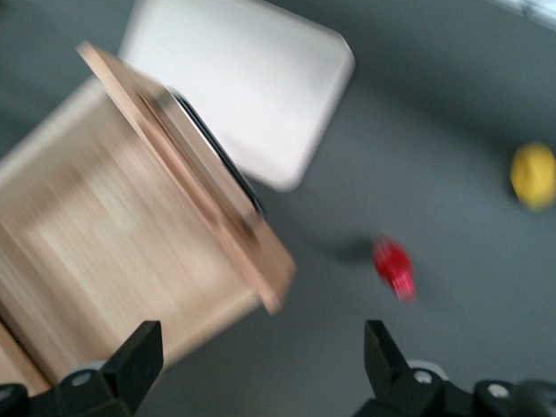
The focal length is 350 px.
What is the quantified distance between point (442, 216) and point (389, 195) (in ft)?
0.311

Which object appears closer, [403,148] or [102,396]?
[102,396]

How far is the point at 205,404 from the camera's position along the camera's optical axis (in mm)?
700

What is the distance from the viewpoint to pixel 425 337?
612 mm

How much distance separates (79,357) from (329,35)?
58.5 cm

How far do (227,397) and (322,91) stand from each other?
617 millimetres

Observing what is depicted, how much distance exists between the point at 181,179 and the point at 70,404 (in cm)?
17.3

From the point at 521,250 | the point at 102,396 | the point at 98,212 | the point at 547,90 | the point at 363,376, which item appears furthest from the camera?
the point at 363,376

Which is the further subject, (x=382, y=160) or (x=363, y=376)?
(x=363, y=376)

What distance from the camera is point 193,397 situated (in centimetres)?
70.2

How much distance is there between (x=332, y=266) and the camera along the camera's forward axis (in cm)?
62.0

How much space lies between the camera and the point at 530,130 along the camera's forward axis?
0.539 metres

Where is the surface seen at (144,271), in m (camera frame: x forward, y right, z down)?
(0.390, -0.151, 0.072)

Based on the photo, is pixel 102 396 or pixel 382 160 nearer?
pixel 102 396

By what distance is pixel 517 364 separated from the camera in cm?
59.3

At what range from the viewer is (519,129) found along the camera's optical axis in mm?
541

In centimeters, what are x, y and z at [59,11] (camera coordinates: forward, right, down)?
(62.6, -39.9, -36.1)

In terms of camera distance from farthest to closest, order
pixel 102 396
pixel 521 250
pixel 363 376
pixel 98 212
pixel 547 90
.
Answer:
1. pixel 363 376
2. pixel 521 250
3. pixel 547 90
4. pixel 98 212
5. pixel 102 396

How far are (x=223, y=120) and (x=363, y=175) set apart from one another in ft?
0.862

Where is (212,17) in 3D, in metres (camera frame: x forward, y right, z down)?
(0.588, -0.113, -0.328)

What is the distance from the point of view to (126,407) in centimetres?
10.6

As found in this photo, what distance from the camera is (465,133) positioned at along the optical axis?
21.85 inches

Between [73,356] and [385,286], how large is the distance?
0.480 meters
